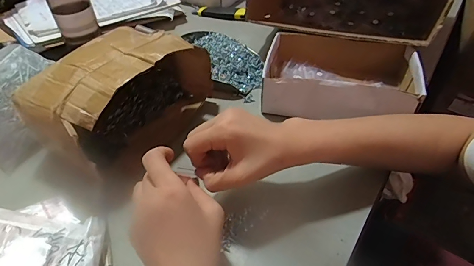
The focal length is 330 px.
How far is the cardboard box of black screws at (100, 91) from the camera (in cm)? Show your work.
Opposite edges: (173, 34), (59, 152)
True size ≈ 23.5 cm
Apparent size = √((173 - 59)² + (152 - 34)²) = 164 px
Distance from the camera = focal length · true size / apparent size = 330 · 23.5 / 164 = 47.3 cm
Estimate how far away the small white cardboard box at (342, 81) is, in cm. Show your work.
Opposite edges: (262, 71), (425, 89)
True size ≈ 26.9 cm
Apparent size = √((425 - 262)² + (89 - 71)²) = 164 px
Distance from the camera = focal length · true size / apparent size = 330 · 26.9 / 164 = 54.1 cm
